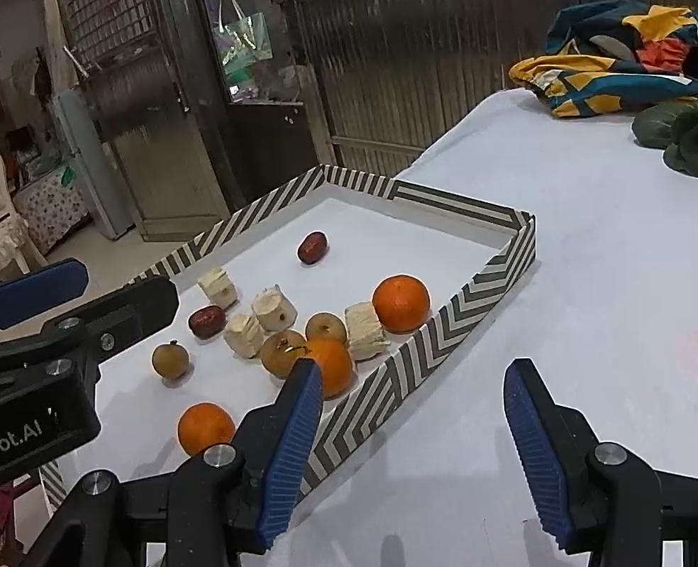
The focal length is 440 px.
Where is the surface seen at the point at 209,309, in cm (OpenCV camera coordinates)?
(-10.0, 1.9, 30.3)

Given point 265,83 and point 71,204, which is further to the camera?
point 71,204

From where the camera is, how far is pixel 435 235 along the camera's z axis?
33.5 centimetres

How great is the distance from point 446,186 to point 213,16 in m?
1.807

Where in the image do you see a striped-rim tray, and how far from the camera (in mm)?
[460,310], 230 mm

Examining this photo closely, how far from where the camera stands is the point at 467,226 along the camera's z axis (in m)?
0.314

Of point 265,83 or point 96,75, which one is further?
point 96,75

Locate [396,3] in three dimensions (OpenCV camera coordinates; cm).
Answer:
(8.5, -60.0, 79.8)

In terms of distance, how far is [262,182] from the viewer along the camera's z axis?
202.6 cm

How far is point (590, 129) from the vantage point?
0.436 meters

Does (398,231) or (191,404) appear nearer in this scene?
(191,404)

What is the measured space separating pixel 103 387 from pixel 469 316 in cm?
26.6

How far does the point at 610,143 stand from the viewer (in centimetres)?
39.7

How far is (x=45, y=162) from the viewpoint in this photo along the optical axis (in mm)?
3339

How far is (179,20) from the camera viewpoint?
1512mm

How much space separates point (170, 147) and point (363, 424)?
6.752 feet

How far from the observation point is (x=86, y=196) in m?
2.423

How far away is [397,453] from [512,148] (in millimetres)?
361
